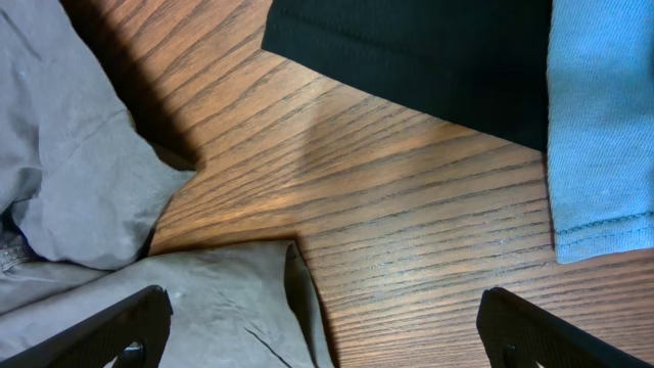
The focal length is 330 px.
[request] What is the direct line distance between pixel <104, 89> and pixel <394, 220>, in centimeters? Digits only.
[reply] 15.8
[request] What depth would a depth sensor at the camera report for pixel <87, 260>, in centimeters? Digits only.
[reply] 22.5
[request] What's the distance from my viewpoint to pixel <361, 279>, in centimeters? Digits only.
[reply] 17.8
